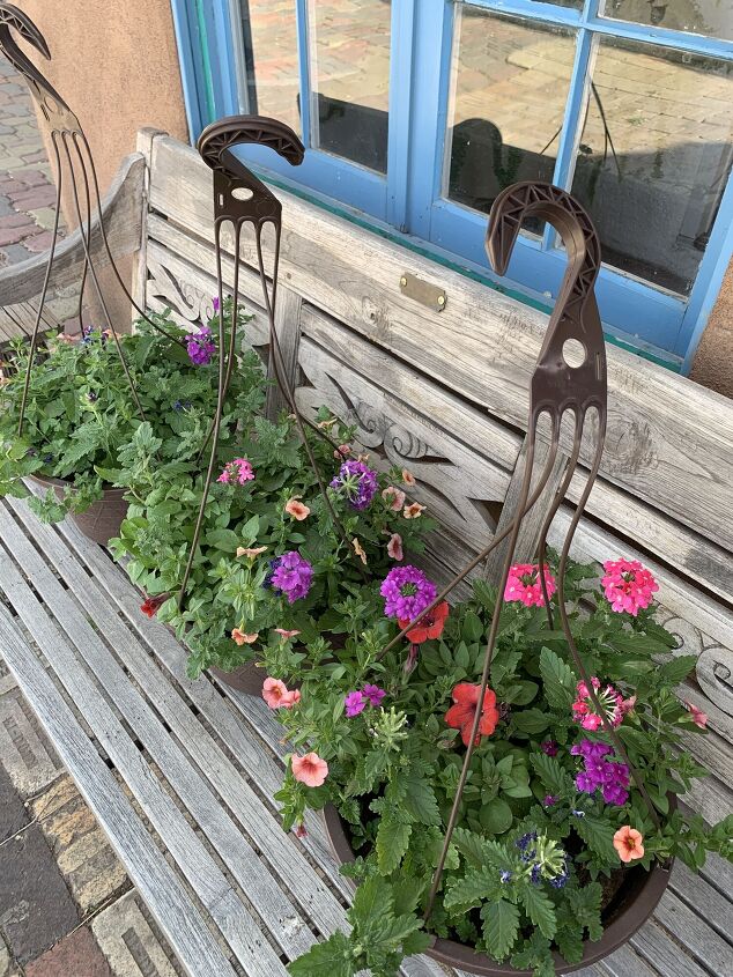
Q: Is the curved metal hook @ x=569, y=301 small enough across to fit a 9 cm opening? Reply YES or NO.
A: YES
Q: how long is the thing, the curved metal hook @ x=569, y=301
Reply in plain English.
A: The length of the curved metal hook @ x=569, y=301 is about 15.3 cm.
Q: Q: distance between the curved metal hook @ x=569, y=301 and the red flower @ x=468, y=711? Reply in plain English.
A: In the real scene, the curved metal hook @ x=569, y=301 and the red flower @ x=468, y=711 are separated by 36.6 cm, point to point.
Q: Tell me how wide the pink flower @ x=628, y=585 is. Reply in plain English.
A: The true width of the pink flower @ x=628, y=585 is 4.9 cm.
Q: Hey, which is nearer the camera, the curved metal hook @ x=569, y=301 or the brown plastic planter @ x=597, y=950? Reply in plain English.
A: From the camera's viewpoint, the closer of the curved metal hook @ x=569, y=301 and the brown plastic planter @ x=597, y=950 is the curved metal hook.
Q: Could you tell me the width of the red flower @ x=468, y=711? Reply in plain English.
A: The width of the red flower @ x=468, y=711 is 5.3 cm.
